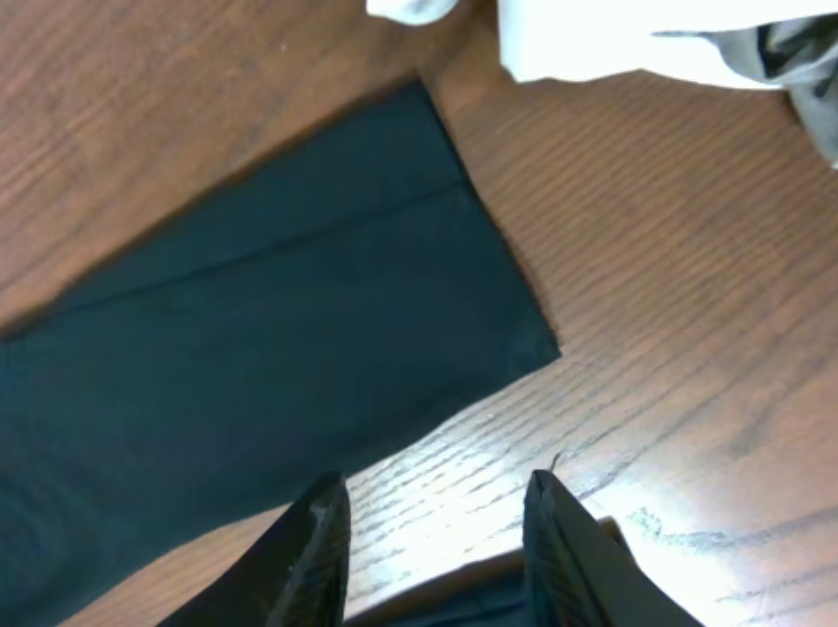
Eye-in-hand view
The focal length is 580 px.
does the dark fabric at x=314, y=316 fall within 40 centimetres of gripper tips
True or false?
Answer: True.
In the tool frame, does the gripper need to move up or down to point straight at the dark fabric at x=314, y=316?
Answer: Down.
